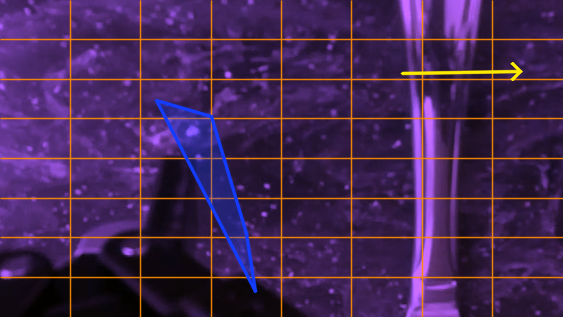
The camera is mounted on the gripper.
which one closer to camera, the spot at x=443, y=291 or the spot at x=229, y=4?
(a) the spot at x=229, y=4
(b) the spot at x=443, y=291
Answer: (a)
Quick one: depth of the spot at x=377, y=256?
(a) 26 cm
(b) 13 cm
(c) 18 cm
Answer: (c)
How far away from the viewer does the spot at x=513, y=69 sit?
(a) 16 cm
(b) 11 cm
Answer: (a)
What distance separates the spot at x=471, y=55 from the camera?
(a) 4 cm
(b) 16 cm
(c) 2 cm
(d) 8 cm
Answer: (b)
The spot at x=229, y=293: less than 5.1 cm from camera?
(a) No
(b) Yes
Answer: (a)
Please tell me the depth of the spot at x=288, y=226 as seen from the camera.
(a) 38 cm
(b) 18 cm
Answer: (b)
